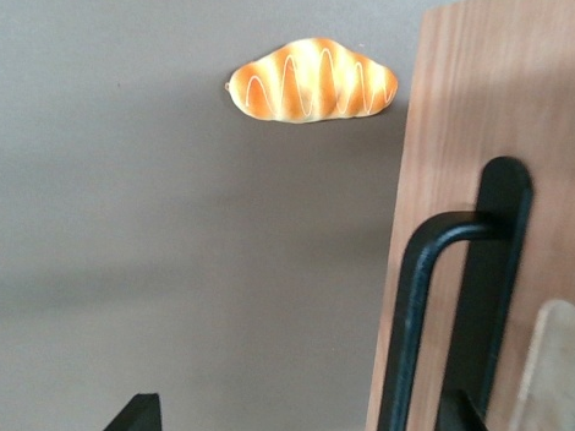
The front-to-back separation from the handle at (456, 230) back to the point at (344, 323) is 31 centimetres.
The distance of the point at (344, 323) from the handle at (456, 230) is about 32 centimetres.
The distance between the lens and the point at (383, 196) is 43 centimetres.
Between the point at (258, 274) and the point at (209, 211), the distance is 7 centimetres.
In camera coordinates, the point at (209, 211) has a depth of 41 centimetres.
